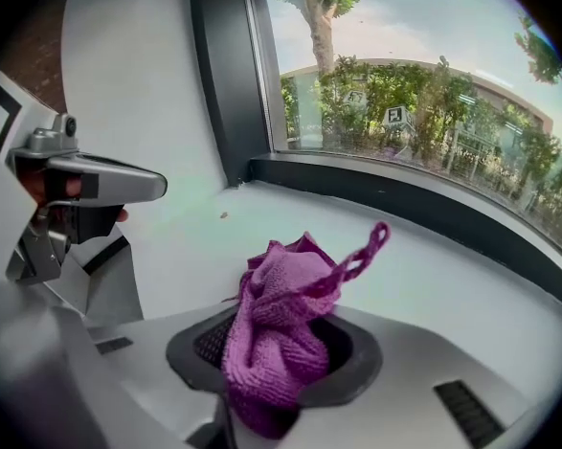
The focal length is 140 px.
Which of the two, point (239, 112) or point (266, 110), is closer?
point (239, 112)

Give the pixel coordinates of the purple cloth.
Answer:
(281, 312)

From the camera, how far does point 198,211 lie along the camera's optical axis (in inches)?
10.12

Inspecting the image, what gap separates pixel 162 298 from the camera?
0.122 meters

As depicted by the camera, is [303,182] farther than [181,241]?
Yes

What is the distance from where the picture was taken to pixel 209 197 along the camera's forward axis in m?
0.298

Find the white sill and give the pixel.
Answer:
(420, 263)

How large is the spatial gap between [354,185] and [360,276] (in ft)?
0.427

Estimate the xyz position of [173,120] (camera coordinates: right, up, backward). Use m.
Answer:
(-0.191, 0.189, -0.189)

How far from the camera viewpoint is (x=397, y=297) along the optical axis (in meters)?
0.099

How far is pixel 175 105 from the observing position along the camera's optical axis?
17.9 cm

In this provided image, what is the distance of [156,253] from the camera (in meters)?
0.177

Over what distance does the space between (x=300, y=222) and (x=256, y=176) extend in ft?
0.607

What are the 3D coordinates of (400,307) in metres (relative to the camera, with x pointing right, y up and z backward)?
(0.101, -0.070, -0.091)

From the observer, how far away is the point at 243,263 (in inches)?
5.95

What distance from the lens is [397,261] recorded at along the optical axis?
0.124m

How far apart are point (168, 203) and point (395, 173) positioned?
1.264ft

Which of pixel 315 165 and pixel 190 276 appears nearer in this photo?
pixel 190 276

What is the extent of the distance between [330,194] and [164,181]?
0.222 m
